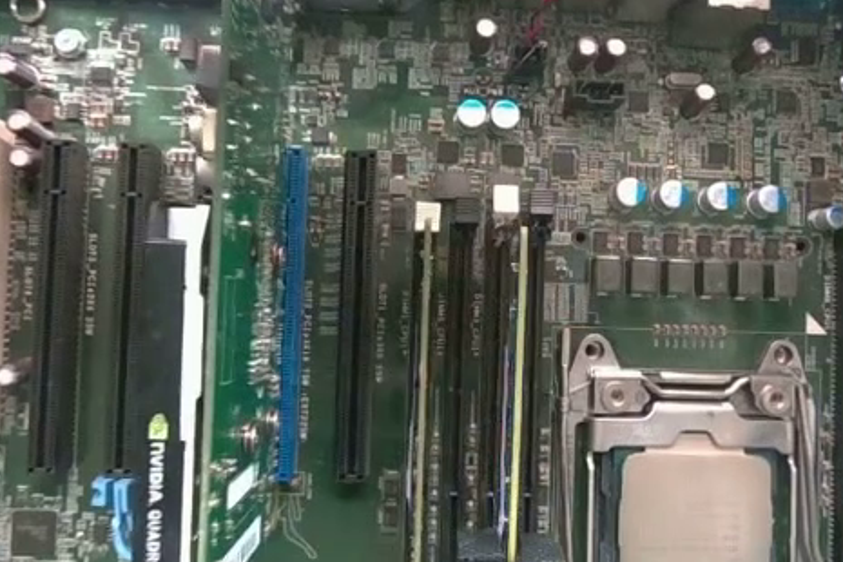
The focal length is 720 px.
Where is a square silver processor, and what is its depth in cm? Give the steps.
Location: (695, 517)
Edges: (619, 518), (773, 518)
Apparent size = 773 - 619 = 154 px
True size ≈ 4.4 cm
Depth = focal length · true size / apparent size = 720 · 4.4 / 154 = 20.6 cm
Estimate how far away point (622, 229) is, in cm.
20.9
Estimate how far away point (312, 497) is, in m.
0.201
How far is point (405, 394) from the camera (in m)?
0.204
